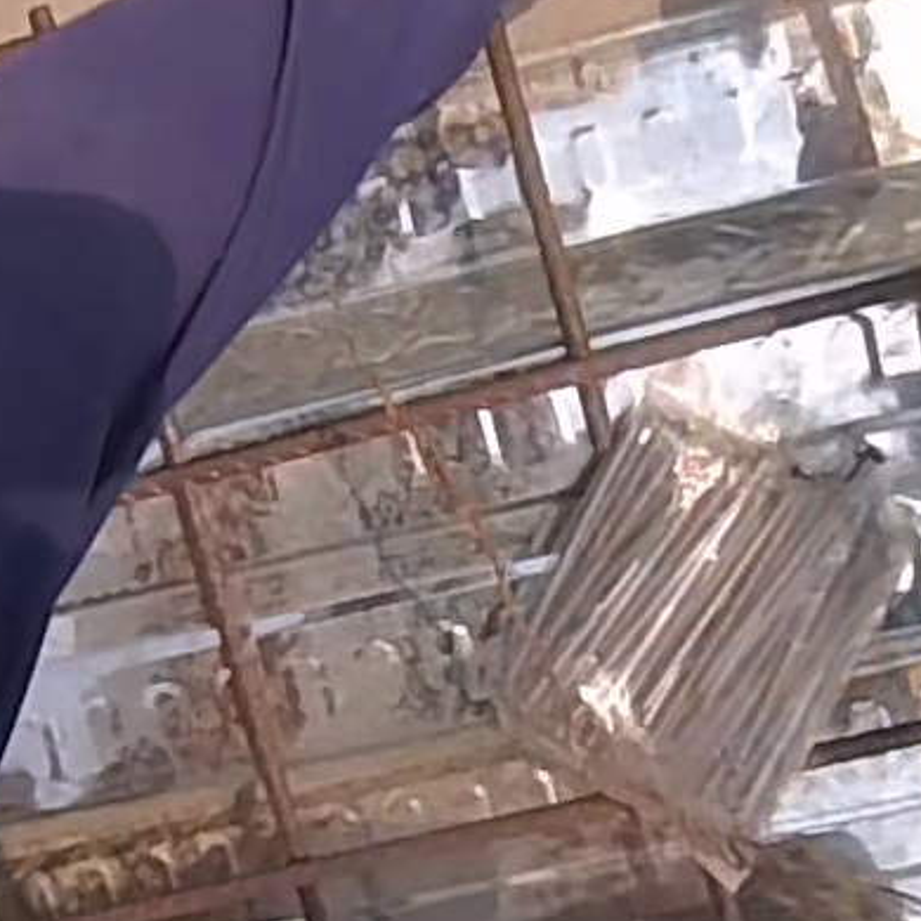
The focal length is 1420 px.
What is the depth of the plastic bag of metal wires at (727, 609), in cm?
48.3
